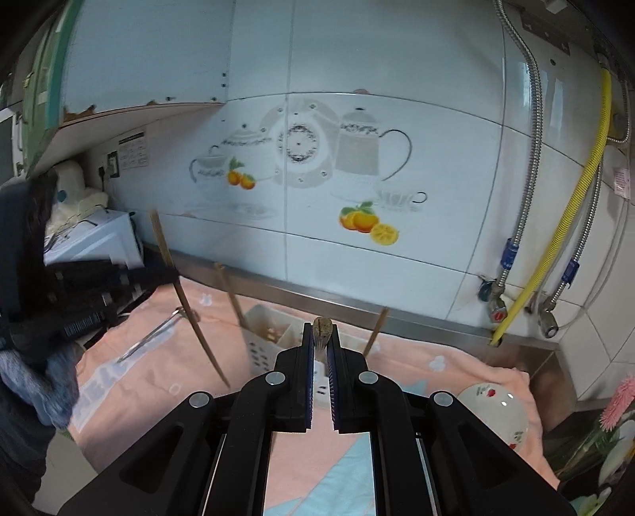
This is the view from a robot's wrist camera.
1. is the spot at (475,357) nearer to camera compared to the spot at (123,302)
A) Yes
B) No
B) No
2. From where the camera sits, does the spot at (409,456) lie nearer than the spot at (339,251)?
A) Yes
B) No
A) Yes
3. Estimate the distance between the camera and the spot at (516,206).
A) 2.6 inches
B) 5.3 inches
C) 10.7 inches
C) 10.7 inches
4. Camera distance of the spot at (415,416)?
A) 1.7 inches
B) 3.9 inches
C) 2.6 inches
C) 2.6 inches
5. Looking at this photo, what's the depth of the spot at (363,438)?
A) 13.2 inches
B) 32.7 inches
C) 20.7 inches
A) 13.2 inches
